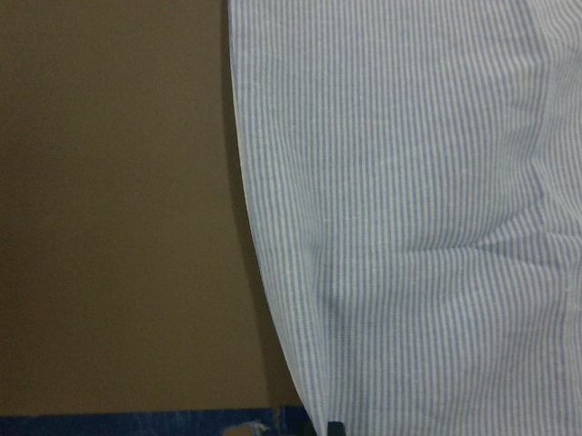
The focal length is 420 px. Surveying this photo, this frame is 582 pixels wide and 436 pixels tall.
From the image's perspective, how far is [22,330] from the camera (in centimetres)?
15.7

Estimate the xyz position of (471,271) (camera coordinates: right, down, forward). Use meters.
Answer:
(0.074, 0.021, 0.173)

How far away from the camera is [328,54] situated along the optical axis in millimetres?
184

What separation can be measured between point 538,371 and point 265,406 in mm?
114

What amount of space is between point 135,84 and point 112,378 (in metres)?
0.117

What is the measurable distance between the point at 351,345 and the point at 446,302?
43mm

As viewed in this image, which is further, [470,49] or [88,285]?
[470,49]

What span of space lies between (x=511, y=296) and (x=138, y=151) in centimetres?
16.2

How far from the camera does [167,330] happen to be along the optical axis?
15.8 centimetres

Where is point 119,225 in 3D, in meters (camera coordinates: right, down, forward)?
(-0.067, 0.002, 0.165)

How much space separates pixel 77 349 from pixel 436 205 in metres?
0.149

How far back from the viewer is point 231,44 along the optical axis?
17.9 centimetres

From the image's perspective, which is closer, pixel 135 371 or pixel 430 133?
pixel 135 371

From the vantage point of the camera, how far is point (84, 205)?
16.6 centimetres

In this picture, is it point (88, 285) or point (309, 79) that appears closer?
point (88, 285)

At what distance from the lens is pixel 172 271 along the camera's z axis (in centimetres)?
16.3

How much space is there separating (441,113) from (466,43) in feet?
0.121

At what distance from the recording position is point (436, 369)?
6.53 inches

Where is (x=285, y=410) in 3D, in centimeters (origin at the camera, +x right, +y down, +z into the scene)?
(-0.2, 7.0, 15.6)

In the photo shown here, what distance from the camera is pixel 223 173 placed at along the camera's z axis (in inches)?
6.72

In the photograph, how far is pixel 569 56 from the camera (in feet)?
0.607
